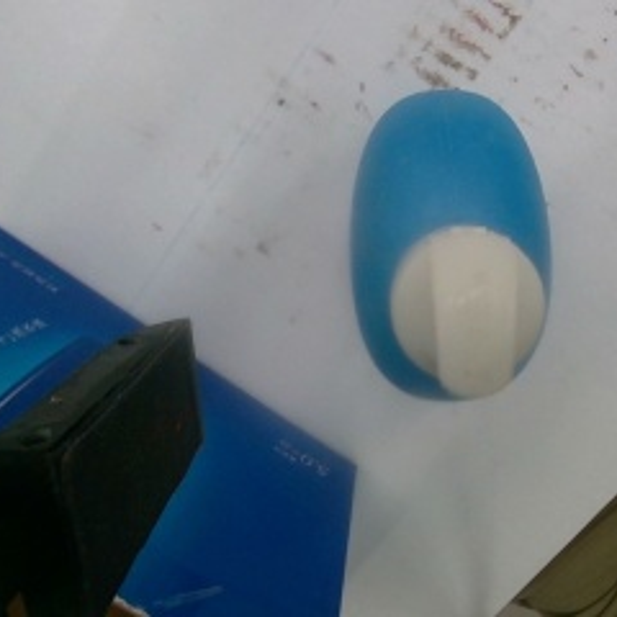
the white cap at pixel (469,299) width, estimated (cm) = 3
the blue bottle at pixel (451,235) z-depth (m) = 0.12
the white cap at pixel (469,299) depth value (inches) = 4
